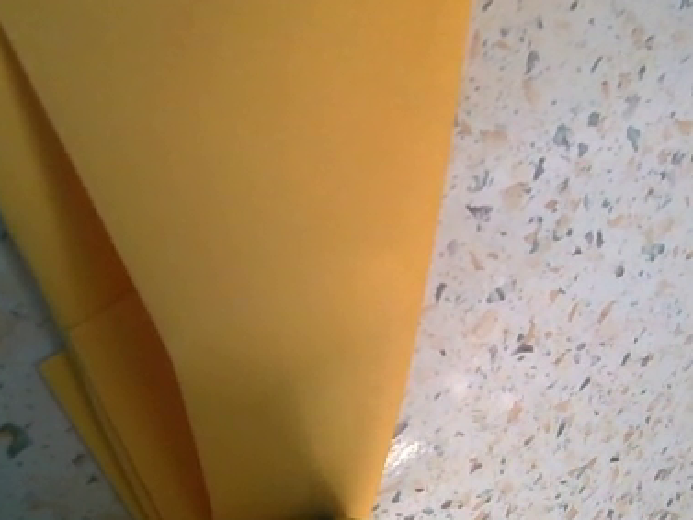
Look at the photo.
Q: How far off is the folded orange paper sheet @ (252, 133) from whoever took this picture?
A: 64 millimeters
Q: How far off is point (432, 285) from whoever took this picture?
A: 88 millimeters
Q: How far off is point (568, 313) from whoever took this picture?
A: 107 millimeters
